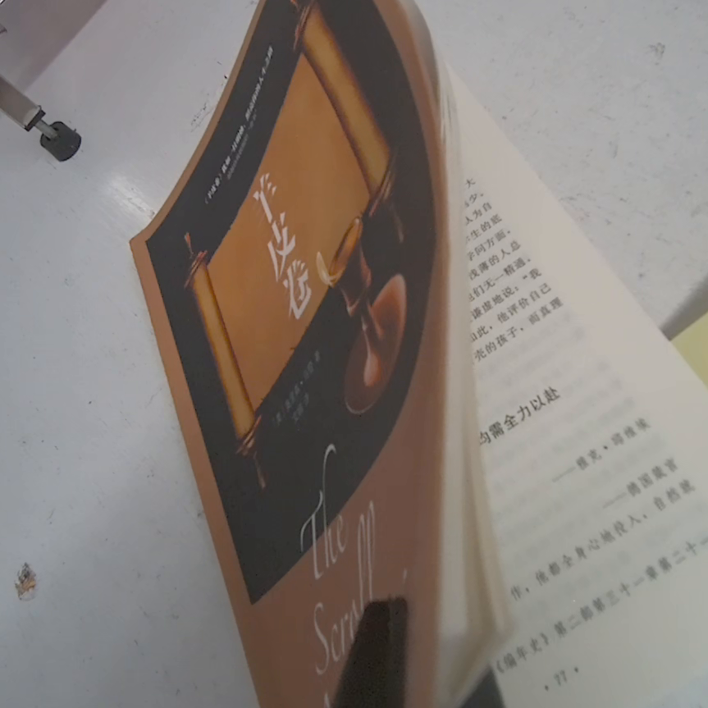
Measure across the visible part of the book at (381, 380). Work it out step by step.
True size ≈ 16.0 cm
Edge pixels: (206, 514), (578, 230)
Size in pixels = √((578 − 206)² + (514 − 230)²) = 468 px
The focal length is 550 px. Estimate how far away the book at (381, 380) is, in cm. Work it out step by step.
Depth = focal length × true size ÷ size in pixels = 550 × 16.0 ÷ 468 = 18.8 cm
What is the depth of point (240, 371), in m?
0.215
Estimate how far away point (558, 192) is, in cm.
18.7
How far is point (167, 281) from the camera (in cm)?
24.0
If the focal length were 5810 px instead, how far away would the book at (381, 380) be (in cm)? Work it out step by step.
Depth = focal length × true size ÷ size in pixels = 5810 × 16.0 ÷ 468 = 198.6 cm
